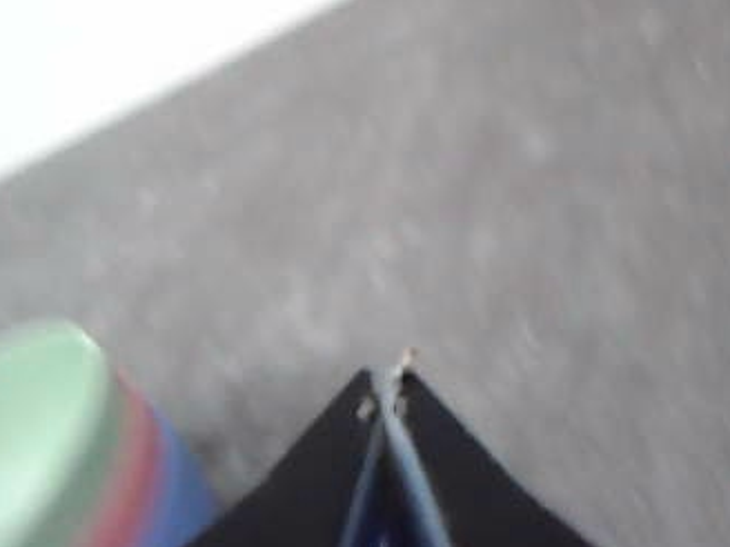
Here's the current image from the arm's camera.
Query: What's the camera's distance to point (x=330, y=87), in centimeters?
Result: Roughly 71.3 cm
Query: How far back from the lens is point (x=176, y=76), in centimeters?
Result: Roughly 94.6 cm
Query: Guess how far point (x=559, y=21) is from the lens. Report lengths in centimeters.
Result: Roughly 57.8 cm
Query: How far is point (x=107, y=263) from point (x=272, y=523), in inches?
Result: Roughly 25.8 in
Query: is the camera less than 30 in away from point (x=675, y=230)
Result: Yes
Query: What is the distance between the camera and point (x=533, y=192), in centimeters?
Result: Roughly 46.9 cm
